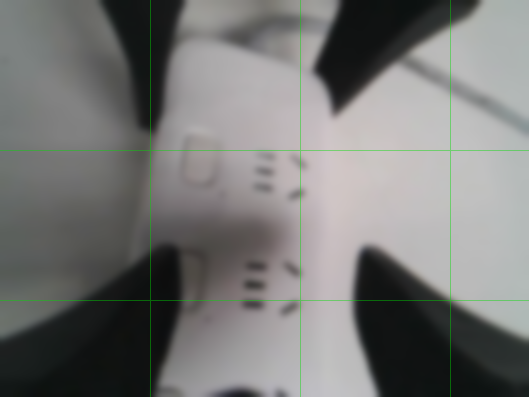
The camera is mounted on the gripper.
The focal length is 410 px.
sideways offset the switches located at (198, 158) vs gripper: left by 2.4 centimetres
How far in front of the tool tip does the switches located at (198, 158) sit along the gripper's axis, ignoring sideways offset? 3.5 centimetres
